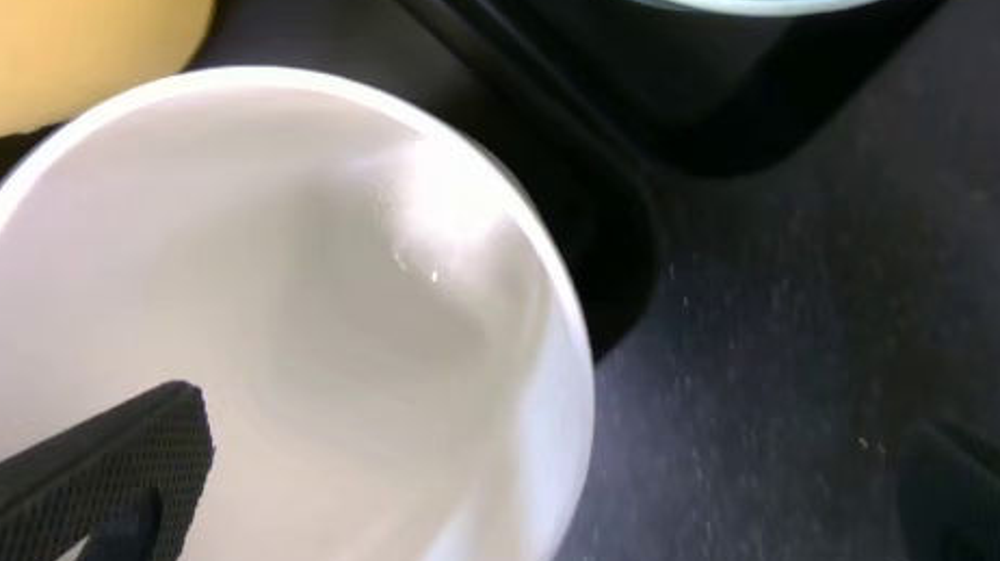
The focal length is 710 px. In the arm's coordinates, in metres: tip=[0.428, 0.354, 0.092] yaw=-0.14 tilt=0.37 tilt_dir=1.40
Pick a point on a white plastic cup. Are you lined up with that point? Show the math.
White plastic cup: pixel (252, 293)
Where the gripper would land: (552, 301)
Error right in the picture ≈ -0.060 m
Error up in the picture ≈ 0.008 m
Picture right, in the arm's axes = (cos(yaw), sin(yaw)) = (cos(-0.14), sin(-0.14)) = (0.990, -0.140)
Picture up, in the arm's axes = (-sin(yaw), cos(yaw)) = (0.140, 0.990)
Move = error right · picture right + error up · picture up = -0.060 · (0.990, -0.140) + 0.008 · (0.140, 0.990) = (-0.058, 0.016) m
New position = tip + move = (0.428, 0.354) + (-0.058, 0.016) = (0.370, 0.370) m
Distance to move = √((-0.058)² + 0.016²) = 0.060 m
Lined up (within 0.02 m)? 0.060 ≥ 0.02, so no
